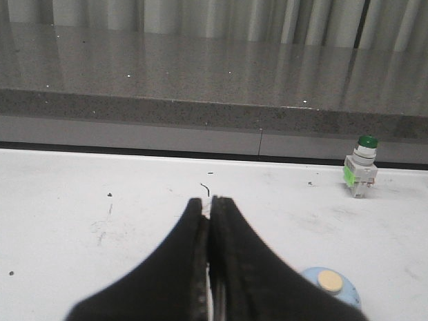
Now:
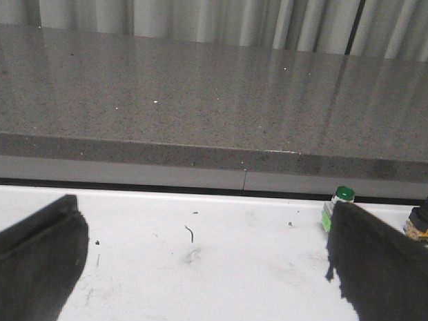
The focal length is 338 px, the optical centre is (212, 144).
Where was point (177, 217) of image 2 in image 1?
[192, 176]
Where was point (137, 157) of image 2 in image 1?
[149, 115]
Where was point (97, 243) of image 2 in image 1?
[109, 195]
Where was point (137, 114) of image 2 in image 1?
[149, 80]
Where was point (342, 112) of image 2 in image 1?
[358, 83]
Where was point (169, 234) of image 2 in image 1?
[184, 189]
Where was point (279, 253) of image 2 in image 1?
[300, 206]
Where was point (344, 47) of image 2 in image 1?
[352, 43]
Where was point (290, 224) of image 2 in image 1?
[310, 183]
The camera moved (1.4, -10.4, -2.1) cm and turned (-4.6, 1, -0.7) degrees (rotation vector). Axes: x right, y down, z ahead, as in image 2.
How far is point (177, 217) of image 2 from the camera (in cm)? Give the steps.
In image 1: (192, 176)
Lens distortion: small
With the camera's turn undone = (192, 176) rotated by (4.6, -1, 0.7) degrees = (186, 149)
Shift in y = 149 − 217 = -68 px
Pixels from centre = 149 − 144 = 5 px
Depth = (focal length × move down − pixels from centre × move ahead) ÷ shift = (338 × (-10.4) − 5 × (-2.1)) ÷ (-68) = (-3515.2 − (-10.5)) ÷ (-68) = -3504.7 ÷ (-68) = 51.5 cm
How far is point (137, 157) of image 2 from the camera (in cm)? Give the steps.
In image 1: (149, 115)
Lens distortion: small
With the camera's turn undone = (149, 115) rotated by (4.6, -1, 0.7) degrees = (143, 86)
Shift in y = 86 − 157 = -71 px
Pixels from centre = 86 − 144 = -58 px
Depth = (focal length × move down − pixels from centre × move ahead) ÷ shift = (338 × (-10.4) − (-58) × (-2.1)) ÷ (-71) = (-3515.2 − 121.8) ÷ (-71) = -3637 ÷ (-71) = 51.2 cm
